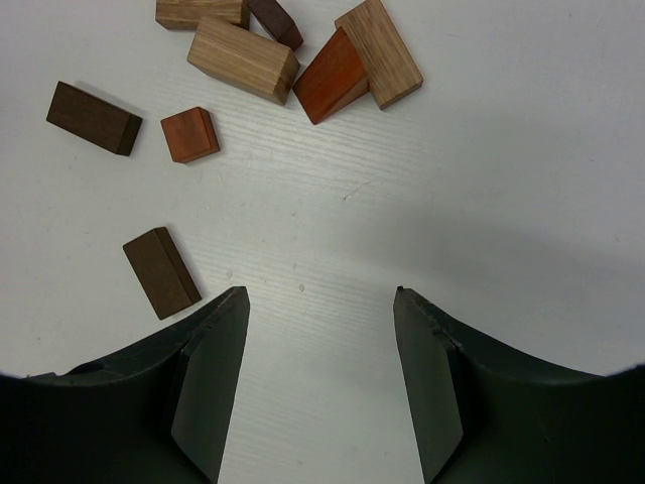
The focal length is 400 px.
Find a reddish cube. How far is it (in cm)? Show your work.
Pixel: (189, 134)
Endpoints: (182, 112), (198, 159)
Apparent size = sqrt((198 - 182)^2 + (159 - 112)^2) = 50 px
Physical size ≈ 3.2 cm
Distance from the camera = focal length * physical size / apparent size = 400 * 3.2 / 50 = 25.6 cm
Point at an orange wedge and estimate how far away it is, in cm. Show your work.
Pixel: (331, 78)
Endpoints: (315, 57), (346, 105)
Apparent size = sqrt((346 - 315)^2 + (105 - 57)^2) = 57 px
Physical size ≈ 3.3 cm
Distance from the camera = focal length * physical size / apparent size = 400 * 3.3 / 57 = 23.2 cm
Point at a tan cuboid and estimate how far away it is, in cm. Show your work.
Pixel: (244, 58)
Endpoints: (193, 39), (293, 79)
Apparent size = sqrt((293 - 193)^2 + (79 - 39)^2) = 108 px
Physical size ≈ 6.4 cm
Distance from the camera = focal length * physical size / apparent size = 400 * 6.4 / 108 = 23.7 cm
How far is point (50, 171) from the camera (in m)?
0.292
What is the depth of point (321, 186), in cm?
26.4
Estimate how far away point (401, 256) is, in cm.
26.1
